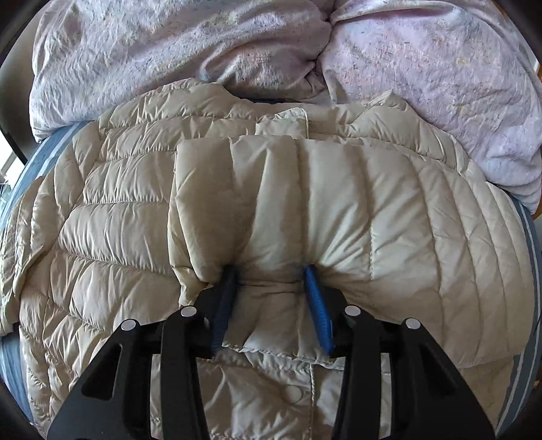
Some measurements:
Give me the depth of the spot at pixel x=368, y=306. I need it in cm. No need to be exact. 10 centimetres, roughly.
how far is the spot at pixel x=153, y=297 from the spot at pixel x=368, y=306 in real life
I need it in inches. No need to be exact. I'd say 4 inches.
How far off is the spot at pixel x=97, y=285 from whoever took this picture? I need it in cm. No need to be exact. Around 9 centimetres.
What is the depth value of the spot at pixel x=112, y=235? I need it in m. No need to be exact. Approximately 0.10 metres.
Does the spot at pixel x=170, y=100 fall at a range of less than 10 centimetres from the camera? Nope.
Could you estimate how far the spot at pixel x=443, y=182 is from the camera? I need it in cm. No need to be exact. 13 centimetres.
